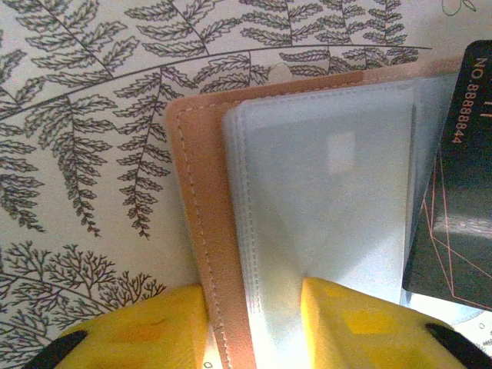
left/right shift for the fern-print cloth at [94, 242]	Left 43mm
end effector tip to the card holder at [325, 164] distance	46mm
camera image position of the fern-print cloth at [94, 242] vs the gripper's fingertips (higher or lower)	Higher
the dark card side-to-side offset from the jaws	Right 65mm
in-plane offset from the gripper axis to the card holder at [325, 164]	Right 20mm / up 40mm
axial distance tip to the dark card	8mm
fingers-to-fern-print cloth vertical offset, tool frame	Up 23mm
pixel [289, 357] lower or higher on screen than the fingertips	Lower
